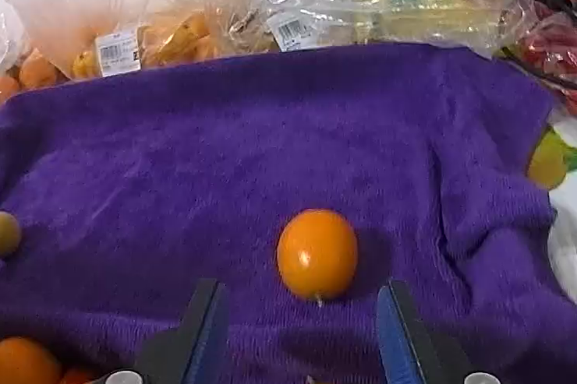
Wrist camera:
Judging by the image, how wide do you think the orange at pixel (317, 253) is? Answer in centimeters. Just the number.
3.1
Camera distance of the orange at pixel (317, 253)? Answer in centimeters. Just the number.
17.6
